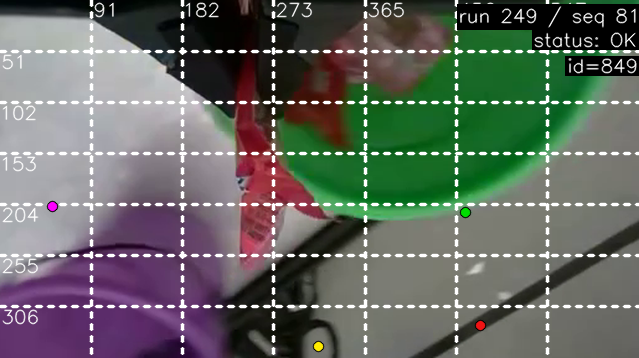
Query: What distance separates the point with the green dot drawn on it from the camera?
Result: Approximately 1.3 m.
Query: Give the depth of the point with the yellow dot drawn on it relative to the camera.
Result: Approximately 1.4 m.
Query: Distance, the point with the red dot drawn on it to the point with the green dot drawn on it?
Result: Approximately 0.5 m.
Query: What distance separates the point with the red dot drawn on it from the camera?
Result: Approximately 1.5 m.
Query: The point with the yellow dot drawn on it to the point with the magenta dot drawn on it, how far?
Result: Approximately 1.3 m.
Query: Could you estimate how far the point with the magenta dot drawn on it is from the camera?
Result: Approximately 0.3 m.
